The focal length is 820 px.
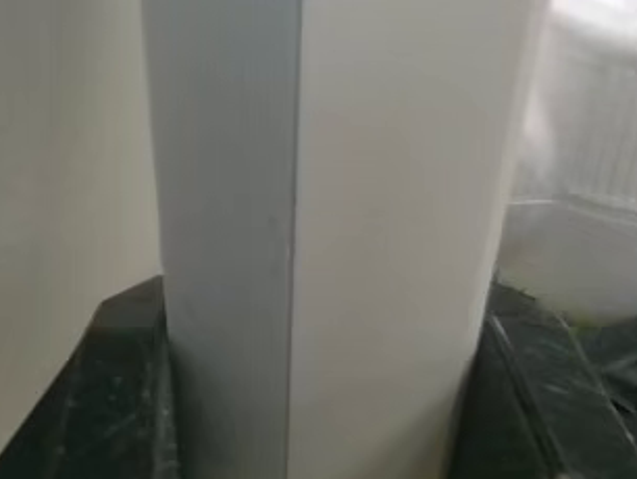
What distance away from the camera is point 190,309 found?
0.07 m

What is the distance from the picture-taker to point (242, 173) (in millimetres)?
63

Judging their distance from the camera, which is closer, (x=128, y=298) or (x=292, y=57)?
(x=292, y=57)

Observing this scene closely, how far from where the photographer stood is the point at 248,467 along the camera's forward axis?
0.255ft

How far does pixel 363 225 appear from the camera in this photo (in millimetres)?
64

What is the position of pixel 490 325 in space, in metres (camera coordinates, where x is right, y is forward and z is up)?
(0.015, 0.077, -0.008)

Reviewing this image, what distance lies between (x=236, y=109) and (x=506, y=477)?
3.7 cm

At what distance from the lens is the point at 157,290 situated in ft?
0.27

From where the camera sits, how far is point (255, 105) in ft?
0.20

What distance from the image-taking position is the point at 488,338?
77 millimetres

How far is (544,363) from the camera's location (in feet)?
0.24

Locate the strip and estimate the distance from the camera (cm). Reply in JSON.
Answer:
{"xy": [319, 205], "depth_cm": 6.3}

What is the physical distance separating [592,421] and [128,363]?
0.04 meters

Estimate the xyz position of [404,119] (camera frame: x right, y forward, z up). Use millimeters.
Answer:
(6, 62, 9)
